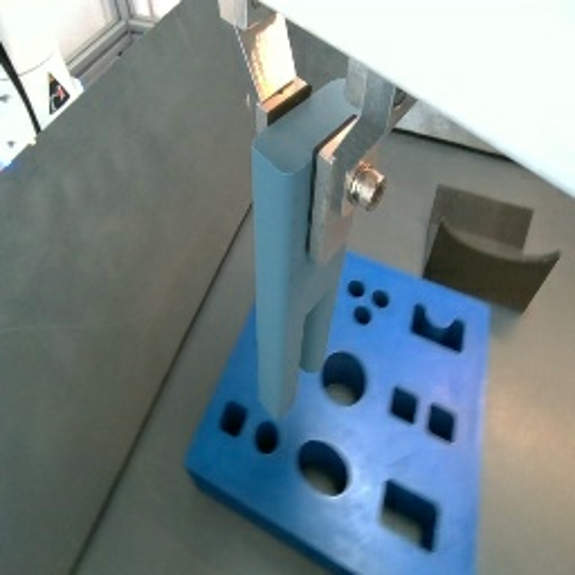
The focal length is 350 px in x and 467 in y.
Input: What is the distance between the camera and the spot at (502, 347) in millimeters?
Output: 394
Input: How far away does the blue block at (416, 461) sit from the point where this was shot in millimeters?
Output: 290
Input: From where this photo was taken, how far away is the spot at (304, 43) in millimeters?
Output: 616
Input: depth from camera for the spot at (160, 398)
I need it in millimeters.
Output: 378
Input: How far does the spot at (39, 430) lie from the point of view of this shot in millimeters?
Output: 295
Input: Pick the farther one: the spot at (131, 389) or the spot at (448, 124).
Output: spot at (448, 124)
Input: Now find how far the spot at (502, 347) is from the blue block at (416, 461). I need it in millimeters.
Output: 183
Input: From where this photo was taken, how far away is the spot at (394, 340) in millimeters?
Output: 346
